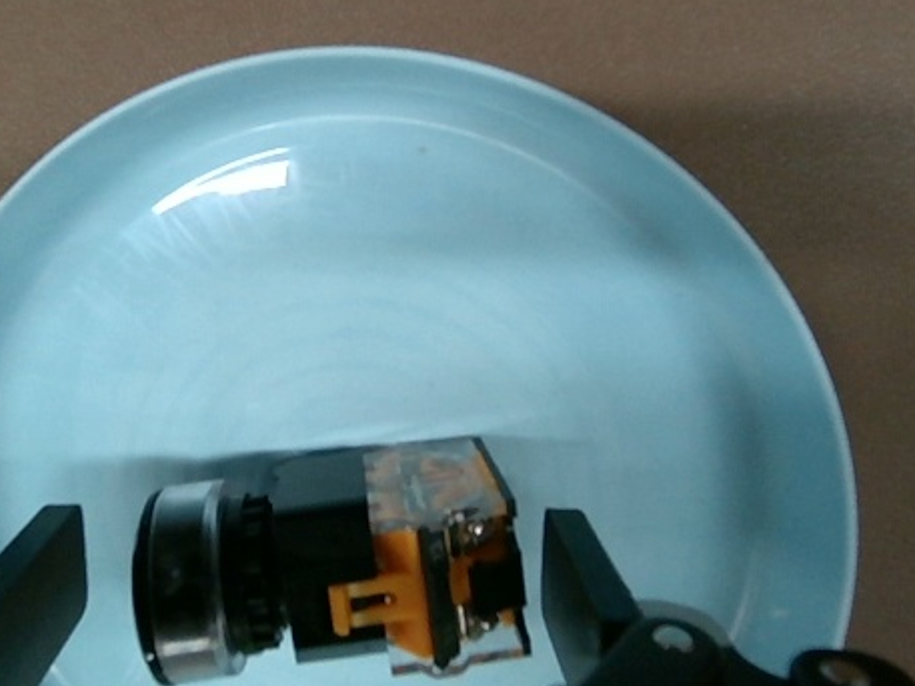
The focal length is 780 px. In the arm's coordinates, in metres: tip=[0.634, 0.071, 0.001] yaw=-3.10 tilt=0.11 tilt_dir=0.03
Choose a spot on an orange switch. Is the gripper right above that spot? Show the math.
Orange switch: at (335, 583)
Where the gripper would land: (314, 551)
Gap right in the picture ≈ 0.009 m
Gap up in the picture ≈ 0.010 m, after correcting for the viewing angle (in raw pixels, the point is below the landing spot)
Picture right, in the arm's axes = (cos(yaw), sin(yaw)) = (cos(-3.10), sin(-3.10)) = (-0.999, -0.042)
Picture up, in the arm's axes = (-sin(yaw), cos(yaw)) = (0.042, -0.999)
Move = gap right × picture right + gap up × picture up = 0.009 × (-0.999, -0.042) + 0.010 × (0.042, -0.999) = (-0.009, -0.010) m
Goal = tip + move = (0.634, 0.071) + (-0.009, -0.010) = (0.625, 0.061) m
Length of the move = √((-0.009)² + (-0.010)²) = 0.013 m
Lined up (within 0.02 m)? 0.013 < 0.02, so yes
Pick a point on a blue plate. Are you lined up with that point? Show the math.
Blue plate: at (319, 251)
Where the gripper would land: (314, 551)
Gap right in the picture ≈ 0.004 m
Gap up in the picture ≈ 0.064 m
Picture right, in the arm's axes = (cos(yaw), sin(yaw)) = (cos(-3.10), sin(-3.10)) = (-0.999, -0.042)
Picture up, in the arm's axes = (-sin(yaw), cos(yaw)) = (0.042, -0.999)
Move = gap right × picture right + gap up × picture up = 0.004 × (-0.999, -0.042) + 0.064 × (0.042, -0.999) = (-0.001, -0.064) m
Goal = tip + move = (0.634, 0.071) + (-0.001, -0.064) = (0.633, 0.007) m
Length of the move = √((-0.001)² + (-0.064)²) = 0.064 m
Lined up (within 0.02 m)? 0.064 ≥ 0.02, so no
